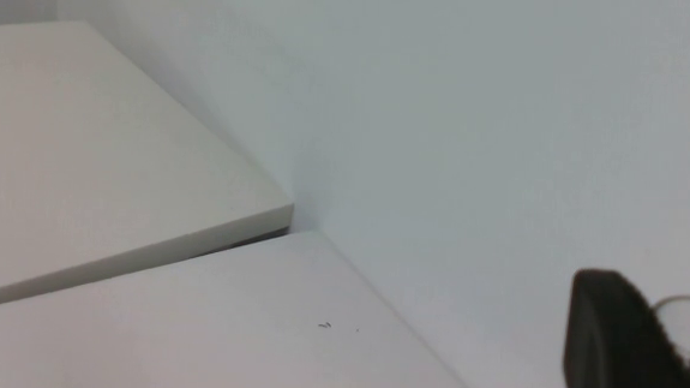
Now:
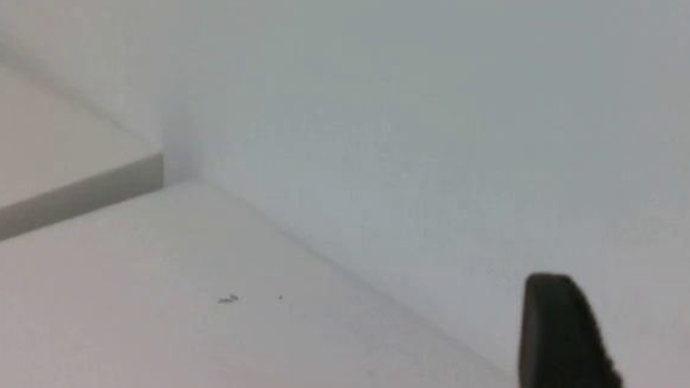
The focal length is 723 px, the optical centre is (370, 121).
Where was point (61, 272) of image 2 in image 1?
[222, 285]
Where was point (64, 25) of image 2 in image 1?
[242, 101]
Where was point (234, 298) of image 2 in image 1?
[328, 325]
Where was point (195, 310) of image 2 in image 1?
[301, 328]
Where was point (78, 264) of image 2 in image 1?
[232, 281]
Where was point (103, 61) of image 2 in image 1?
[265, 133]
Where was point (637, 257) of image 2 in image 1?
hidden
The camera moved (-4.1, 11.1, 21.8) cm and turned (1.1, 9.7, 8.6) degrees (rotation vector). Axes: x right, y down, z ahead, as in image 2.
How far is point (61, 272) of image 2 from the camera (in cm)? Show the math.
In image 1: (222, 285)
Lens distortion: small
Corrected for the turn = (222, 285) rotated by (-1.1, -9.7, -8.6) degrees = (117, 339)
Shift in y = 339 - 272 = 67 px
Pixels from centre = 339 - 121 = 218 px
Depth = (focal length * move down - pixels from centre * move ahead) / shift = (723 * 11.1 - 218 * 21.8) / 67 = (8025.3 - 4752.4) / 67 = 3272.9 / 67 = 48.8 cm
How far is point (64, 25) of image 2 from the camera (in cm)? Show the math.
In image 1: (242, 101)
Lens distortion: small
Corrected for the turn = (242, 101) rotated by (-1.1, -9.7, -8.6) degrees = (110, 144)
Shift in y = 144 - 25 = 119 px
Pixels from centre = 144 - 121 = 23 px
Depth = (focal length * move down - pixels from centre * move ahead) / shift = (723 * 11.1 - 23 * 21.8) / 119 = (8025.3 - 501.4) / 119 = 7523.9 / 119 = 63.2 cm
